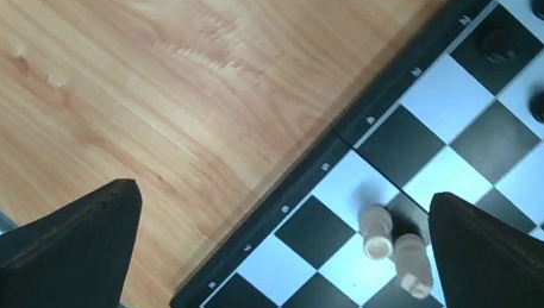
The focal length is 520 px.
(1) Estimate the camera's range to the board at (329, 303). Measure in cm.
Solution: 28.4
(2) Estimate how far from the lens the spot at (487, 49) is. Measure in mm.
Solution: 230
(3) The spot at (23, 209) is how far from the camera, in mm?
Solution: 313
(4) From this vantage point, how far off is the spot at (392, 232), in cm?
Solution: 26.5
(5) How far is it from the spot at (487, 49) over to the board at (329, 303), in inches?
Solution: 6.1
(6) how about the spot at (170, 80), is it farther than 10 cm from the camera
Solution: Yes
